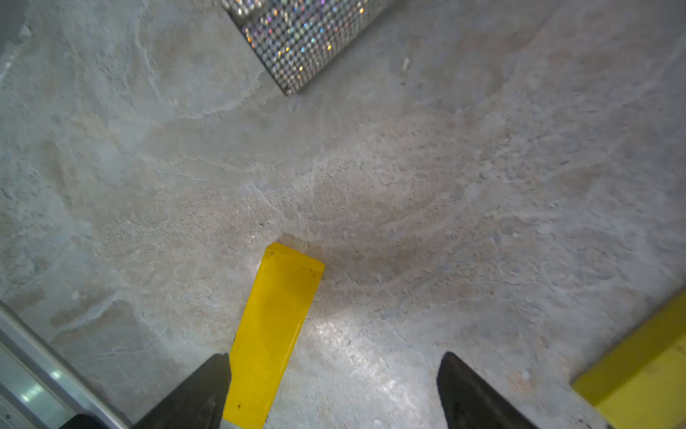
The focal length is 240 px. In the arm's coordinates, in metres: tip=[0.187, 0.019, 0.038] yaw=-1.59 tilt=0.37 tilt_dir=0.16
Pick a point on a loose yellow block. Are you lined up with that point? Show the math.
Loose yellow block: pixel (274, 326)
Spot straight below the gripper: (337, 321)
Offset right in the picture ≈ -0.029 m
Offset up in the picture ≈ 0.003 m
Picture right, in the arm's axes = (cos(yaw), sin(yaw)) = (cos(-1.59), sin(-1.59)) = (-0.019, -1.000)
Picture up, in the arm's axes = (-sin(yaw), cos(yaw)) = (1.000, -0.019)
Move = offset right × picture right + offset up × picture up = -0.029 × (-0.019, -1.000) + 0.003 × (1.000, -0.019) = (0.004, 0.029) m
Goal = tip + move = (0.187, 0.019) + (0.004, 0.029) = (0.191, 0.048) m
Length of the move = √(0.004² + 0.029²) = 0.029 m
Lined up (within 0.02 m)? 0.029 ≥ 0.02, so no
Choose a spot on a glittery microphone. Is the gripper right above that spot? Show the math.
Glittery microphone: pixel (297, 37)
Spot straight below the gripper: (337, 321)
Offset right in the picture ≈ -0.013 m
Offset up in the picture ≈ 0.113 m
Picture right, in the arm's axes = (cos(yaw), sin(yaw)) = (cos(-1.59), sin(-1.59)) = (-0.019, -1.000)
Picture up, in the arm's axes = (-sin(yaw), cos(yaw)) = (1.000, -0.019)
Move = offset right × picture right + offset up × picture up = -0.013 × (-0.019, -1.000) + 0.113 × (1.000, -0.019) = (0.113, 0.011) m
Goal = tip + move = (0.187, 0.019) + (0.113, 0.011) = (0.300, 0.030) m
Length of the move = √(0.113² + 0.011²) = 0.114 m
Lined up (within 0.02 m)? 0.114 ≥ 0.02, so no
